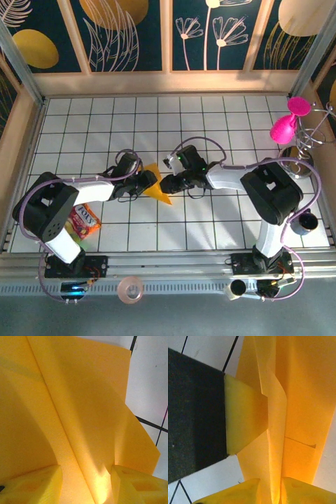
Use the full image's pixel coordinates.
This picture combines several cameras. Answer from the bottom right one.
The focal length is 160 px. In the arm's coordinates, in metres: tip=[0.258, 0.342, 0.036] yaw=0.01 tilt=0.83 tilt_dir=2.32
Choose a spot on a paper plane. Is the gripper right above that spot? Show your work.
Paper plane: at (307, 389)
Where the gripper would land: (289, 479)
Gap right in the image ≈ 0.017 m
Gap up in the image ≈ 0.060 m
Image right, in the arm's axes = (cos(yaw), sin(yaw)) = (cos(0.01), sin(0.01)) = (1.000, 0.010)
Image up, in the arm's axes = (-sin(yaw), cos(yaw)) = (-0.010, 1.000)
Move = gap right × image right + gap up × image up = 0.017 × (1.000, 0.010) + 0.060 × (-0.010, 1.000) = (0.016, 0.060) m
Goal = tip + move = (0.258, 0.342) + (0.016, 0.060) = (0.274, 0.402) m
Length of the move = √(0.016² + 0.060²) = 0.062 m
Lined up (within 0.02 m)? 0.062 ≥ 0.02, so no
